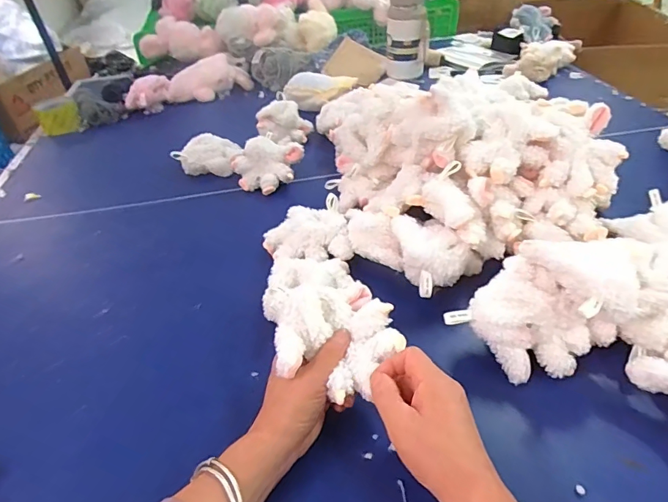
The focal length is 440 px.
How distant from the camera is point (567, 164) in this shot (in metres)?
0.565

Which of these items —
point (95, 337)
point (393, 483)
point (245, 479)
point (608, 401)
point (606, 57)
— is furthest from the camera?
point (606, 57)

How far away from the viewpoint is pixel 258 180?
0.774 metres

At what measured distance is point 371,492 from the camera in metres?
0.393

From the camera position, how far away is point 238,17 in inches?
46.76

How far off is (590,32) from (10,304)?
2169 mm

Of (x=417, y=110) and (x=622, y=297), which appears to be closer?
(x=622, y=297)

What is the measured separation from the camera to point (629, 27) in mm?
1760

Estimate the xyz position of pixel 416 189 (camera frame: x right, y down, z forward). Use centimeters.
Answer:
(10.9, -8.1, 58.4)

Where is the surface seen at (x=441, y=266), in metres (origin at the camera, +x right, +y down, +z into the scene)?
(0.127, 0.018, 0.525)

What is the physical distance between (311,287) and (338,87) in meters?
0.701

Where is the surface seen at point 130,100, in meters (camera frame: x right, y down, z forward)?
(-0.487, -0.361, 1.061)

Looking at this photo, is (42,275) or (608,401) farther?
(42,275)

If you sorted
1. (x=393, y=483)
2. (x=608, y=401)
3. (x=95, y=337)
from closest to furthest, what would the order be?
(x=393, y=483), (x=608, y=401), (x=95, y=337)

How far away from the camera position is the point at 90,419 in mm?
486

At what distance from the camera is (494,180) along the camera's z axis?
0.571 m

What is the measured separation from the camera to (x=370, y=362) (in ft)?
1.358

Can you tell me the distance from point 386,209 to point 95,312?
40.6 centimetres

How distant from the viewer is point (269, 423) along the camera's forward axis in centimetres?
38.6

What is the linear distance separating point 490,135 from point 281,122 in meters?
0.437

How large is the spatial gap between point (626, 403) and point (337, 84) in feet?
2.735

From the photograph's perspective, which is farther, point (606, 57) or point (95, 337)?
point (606, 57)

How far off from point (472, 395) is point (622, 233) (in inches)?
12.74
